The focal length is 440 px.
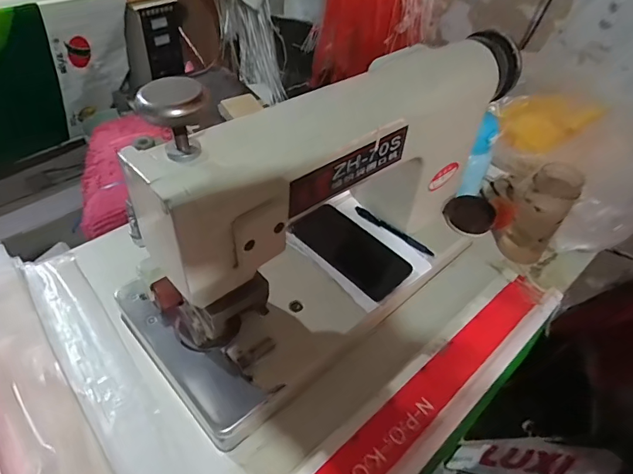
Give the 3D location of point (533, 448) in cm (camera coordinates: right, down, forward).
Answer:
(47.3, 46.2, 96.0)

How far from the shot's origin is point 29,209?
63.16 inches

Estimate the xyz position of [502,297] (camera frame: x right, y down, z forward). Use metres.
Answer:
(0.261, 0.085, 0.618)

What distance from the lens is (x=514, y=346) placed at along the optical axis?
0.571 metres

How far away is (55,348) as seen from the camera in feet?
1.738

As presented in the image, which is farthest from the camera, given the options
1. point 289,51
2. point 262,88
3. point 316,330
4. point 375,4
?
point 262,88

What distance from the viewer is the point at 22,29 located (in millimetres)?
1257

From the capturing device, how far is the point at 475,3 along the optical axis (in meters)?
1.026

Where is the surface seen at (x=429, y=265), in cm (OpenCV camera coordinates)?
(15.4, 4.0, 60.2)

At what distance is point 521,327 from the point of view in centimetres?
59.8

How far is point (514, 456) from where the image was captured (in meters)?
0.980

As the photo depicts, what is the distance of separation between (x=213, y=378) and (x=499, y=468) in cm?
80.8

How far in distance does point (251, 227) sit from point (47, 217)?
1575mm

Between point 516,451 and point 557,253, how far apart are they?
1.797 feet

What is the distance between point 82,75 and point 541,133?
1.404 m

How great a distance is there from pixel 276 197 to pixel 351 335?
216 mm

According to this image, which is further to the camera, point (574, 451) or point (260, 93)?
point (260, 93)

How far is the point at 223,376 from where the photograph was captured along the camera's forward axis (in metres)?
0.478

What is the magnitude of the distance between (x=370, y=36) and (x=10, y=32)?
1014mm

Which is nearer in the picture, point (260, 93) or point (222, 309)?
point (222, 309)

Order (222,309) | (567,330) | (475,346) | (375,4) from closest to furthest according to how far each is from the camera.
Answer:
(222,309) < (475,346) < (567,330) < (375,4)

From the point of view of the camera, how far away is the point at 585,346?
86.2 centimetres
